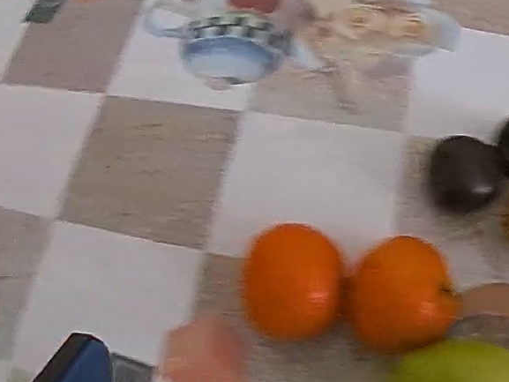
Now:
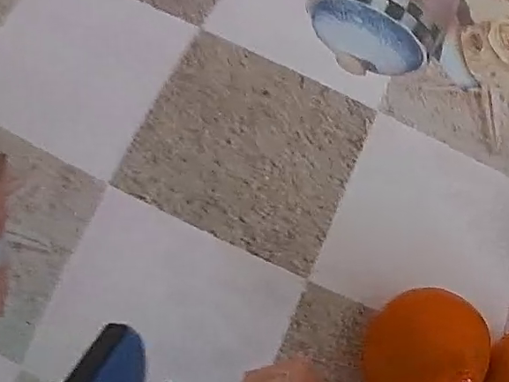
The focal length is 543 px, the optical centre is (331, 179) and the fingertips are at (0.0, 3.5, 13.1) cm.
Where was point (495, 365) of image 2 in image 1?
[360, 278]
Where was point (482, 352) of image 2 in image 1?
[330, 265]
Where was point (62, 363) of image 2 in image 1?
[36, 362]
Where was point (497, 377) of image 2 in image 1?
[365, 288]
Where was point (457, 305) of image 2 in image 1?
[301, 233]
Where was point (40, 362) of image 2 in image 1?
[23, 358]
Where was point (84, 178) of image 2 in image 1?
[38, 220]
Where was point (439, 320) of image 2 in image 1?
[286, 249]
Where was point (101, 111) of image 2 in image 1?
[44, 172]
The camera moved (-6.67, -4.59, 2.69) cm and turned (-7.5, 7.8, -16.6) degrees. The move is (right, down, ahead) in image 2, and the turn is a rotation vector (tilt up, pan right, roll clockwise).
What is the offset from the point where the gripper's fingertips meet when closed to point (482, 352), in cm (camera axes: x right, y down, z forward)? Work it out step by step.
In image 1: (330, 265)
Lens distortion: large, but it has little effect on this depth
Corrected for the turn = (330, 265) rotated by (7.5, -7.8, 16.6) degrees = (243, 180)
Disparity in x = 243 − 482 = -239 px
Pixels from centre = 243 − 331 = -88 px
Depth = (focal length × move right − pixels from centre × move ahead) ÷ disparity = (543 × (-6.67) − (-88) × 2.69) ÷ (-239) = (-3621.81 − (-236.72)) ÷ (-239) = -3385.09 ÷ (-239) = 14.2 cm
Right of the camera ≈ 4.2 cm
Down from the camera ≈ 4.8 cm
Offset = (right, down, depth) − fingertips = (4.2, 4.8, 14.2) − (0.0, 3.5, 13.1) = (4.2, 1.3, 1.1) cm
Would closing now pinch that exact spot? maybe
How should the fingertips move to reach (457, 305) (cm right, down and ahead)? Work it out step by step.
In image 1: (301, 233)
Lens distortion: small
Corrected for the turn = (301, 233) rotated by (7.5, -7.8, 16.6) degrees = (223, 141)
Disparity in x = 223 − 457 = -234 px
Pixels from centre = 223 − 331 = -108 px
Depth = (focal length × move right − pixels from centre × move ahead) ÷ disparity = (543 × (-6.67) − (-108) × 2.69) ÷ (-234) = (-3621.81 − (-290.52)) ÷ (-234) = -3331.29 ÷ (-234) = 14.2 cm
Right of the camera = (x − centre x) × depth ÷ focal length = (457 − 331) × 14.2 ÷ 543 = 3.3 cm
Down from the camera = (y − centre y) × depth ÷ focal length = (305 − 179) × 14.2 ÷ 543 = 3.3 cm
Offset = (right, down, depth) − fingertips = (3.3, 3.3, 14.2) − (0.0, 3.5, 13.1) = (3.3, -0.2, 1.1) cm
Would closing now pinch that exact spot? maybe
